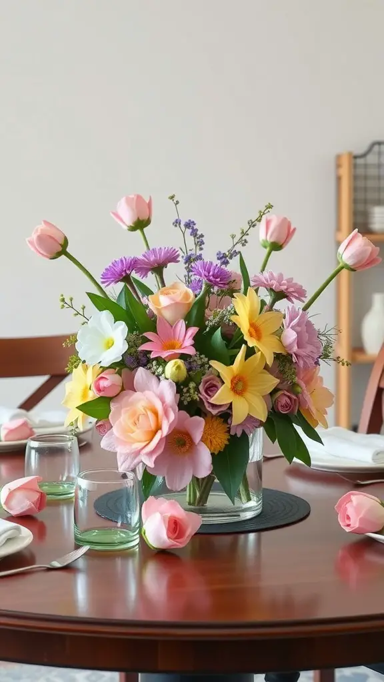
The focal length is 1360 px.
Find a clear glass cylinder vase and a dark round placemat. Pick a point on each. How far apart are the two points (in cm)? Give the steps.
Clear glass cylinder vase: pixel (216, 495), depth: about 166.3 cm
Dark round placemat: pixel (266, 520), depth: about 166.5 cm
Offset in the image plane: about 6.9 cm
Depth offset = 166.5 - 166.3 = 0.2 cm
Total distance = sqrt(offset in the image plane^2 + depth offset^2) = sqrt(6.9^2 + 0.2^2) = 6.9 cm
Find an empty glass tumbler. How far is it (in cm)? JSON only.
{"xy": [107, 510], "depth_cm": 165.2}
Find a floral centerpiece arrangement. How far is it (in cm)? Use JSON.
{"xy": [199, 356], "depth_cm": 159.0}
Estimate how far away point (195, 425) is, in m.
1.560
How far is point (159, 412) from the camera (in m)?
1.548
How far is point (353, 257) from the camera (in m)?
1.672
